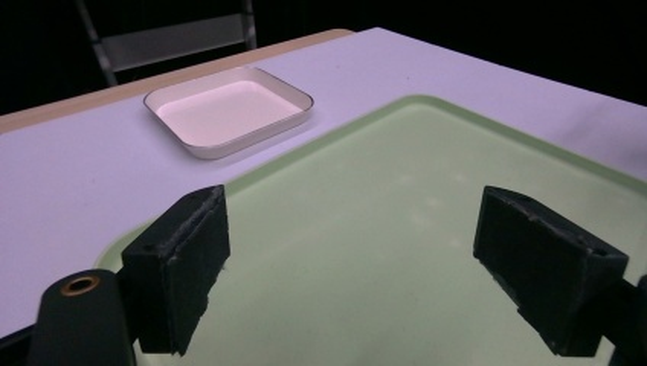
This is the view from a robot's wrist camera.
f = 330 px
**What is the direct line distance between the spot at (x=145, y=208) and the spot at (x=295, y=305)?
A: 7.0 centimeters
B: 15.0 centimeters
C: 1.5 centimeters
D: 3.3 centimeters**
B: 15.0 centimeters

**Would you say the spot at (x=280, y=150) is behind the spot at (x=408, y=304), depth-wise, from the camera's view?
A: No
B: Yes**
B: Yes

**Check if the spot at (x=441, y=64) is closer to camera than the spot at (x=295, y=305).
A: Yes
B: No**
B: No

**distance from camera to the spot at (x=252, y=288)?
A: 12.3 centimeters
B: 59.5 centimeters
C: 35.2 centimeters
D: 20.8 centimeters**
D: 20.8 centimeters

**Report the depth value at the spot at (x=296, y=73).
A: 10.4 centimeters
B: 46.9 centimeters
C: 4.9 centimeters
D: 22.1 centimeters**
B: 46.9 centimeters

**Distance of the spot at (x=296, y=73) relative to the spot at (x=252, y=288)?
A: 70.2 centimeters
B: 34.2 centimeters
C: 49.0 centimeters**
B: 34.2 centimeters

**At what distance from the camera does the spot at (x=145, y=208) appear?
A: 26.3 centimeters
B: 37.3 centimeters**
A: 26.3 centimeters

